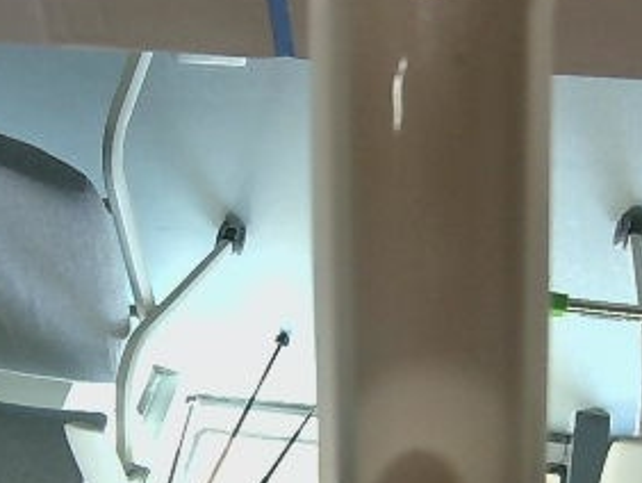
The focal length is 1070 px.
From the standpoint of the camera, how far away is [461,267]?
137 mm

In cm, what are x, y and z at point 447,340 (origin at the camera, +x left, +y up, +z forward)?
(-1.6, -1.3, 13.7)

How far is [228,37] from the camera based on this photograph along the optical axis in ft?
1.924

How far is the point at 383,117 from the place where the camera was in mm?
137

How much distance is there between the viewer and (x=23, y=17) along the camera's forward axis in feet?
1.970

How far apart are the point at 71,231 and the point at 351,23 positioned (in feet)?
4.217

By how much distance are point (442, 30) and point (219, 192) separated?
5.969ft

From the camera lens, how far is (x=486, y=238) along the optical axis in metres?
0.137

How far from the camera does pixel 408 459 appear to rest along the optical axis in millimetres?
137

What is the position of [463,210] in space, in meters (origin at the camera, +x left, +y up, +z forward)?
(-0.018, 0.004, 0.137)

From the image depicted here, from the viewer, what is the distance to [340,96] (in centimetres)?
13.9

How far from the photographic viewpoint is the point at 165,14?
1.921 feet

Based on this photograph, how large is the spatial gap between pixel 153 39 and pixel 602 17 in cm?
24.0

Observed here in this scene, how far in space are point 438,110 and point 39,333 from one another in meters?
1.460

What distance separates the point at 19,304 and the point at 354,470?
142.2cm

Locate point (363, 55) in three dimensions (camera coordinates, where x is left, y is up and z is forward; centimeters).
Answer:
(-0.5, 2.3, 13.8)

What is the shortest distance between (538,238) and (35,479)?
56.78 inches

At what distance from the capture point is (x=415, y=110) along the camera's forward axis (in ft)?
0.450
